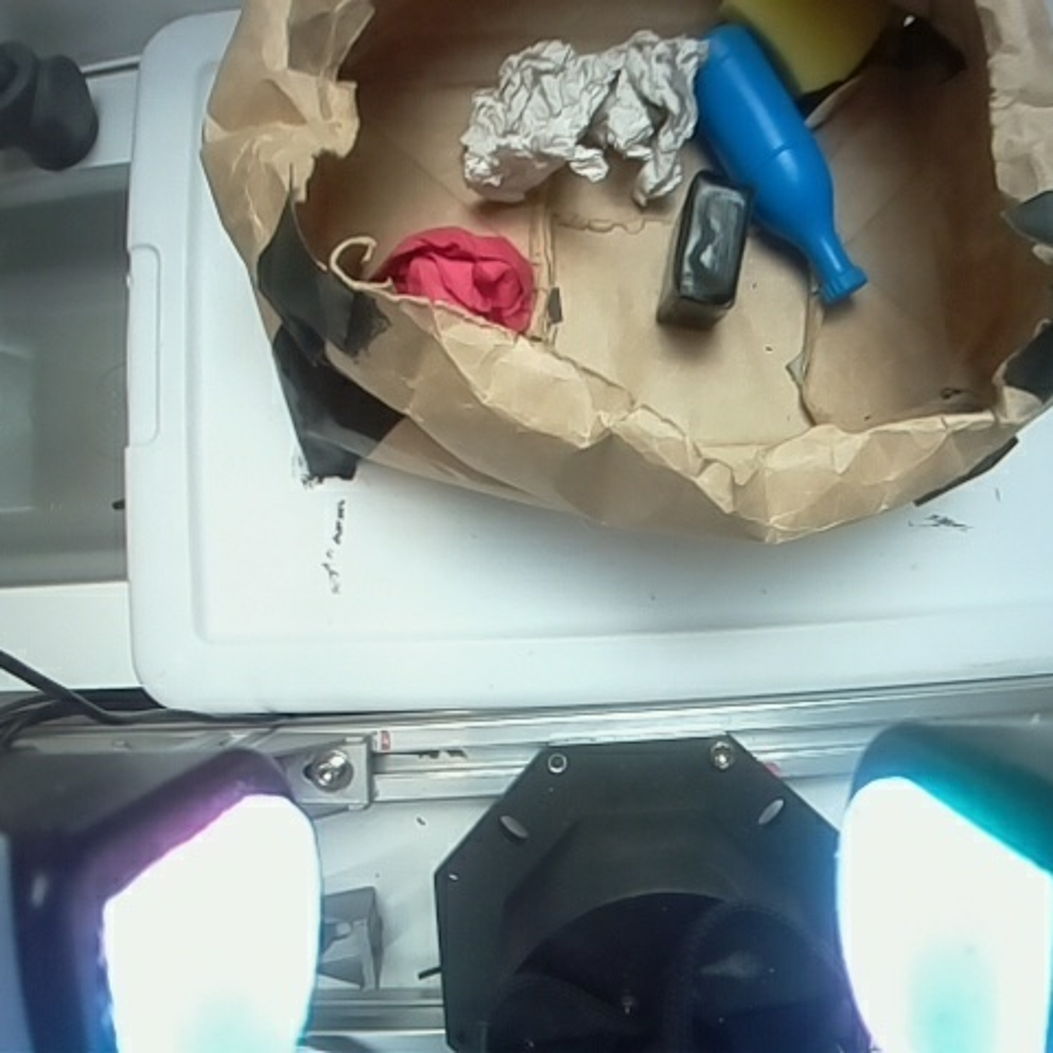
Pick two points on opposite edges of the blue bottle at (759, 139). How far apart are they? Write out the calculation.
Real size: about 10.5 cm
Opposite edges: (709, 54), (850, 292)
Apparent size = sqrt((850 - 709)^2 + (292 - 54)^2) = 277 px
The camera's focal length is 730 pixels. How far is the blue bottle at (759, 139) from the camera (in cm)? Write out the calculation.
Depth = focal length * real size / apparent size = 730 * 10.5 / 277 = 27.7 cm
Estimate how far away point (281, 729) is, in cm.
27.5
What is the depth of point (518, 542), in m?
0.28
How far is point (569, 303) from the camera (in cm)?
28.5
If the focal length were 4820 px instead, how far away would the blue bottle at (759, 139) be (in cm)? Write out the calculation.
Depth = focal length * real size / apparent size = 4820 * 10.5 / 277 = 182.7 cm
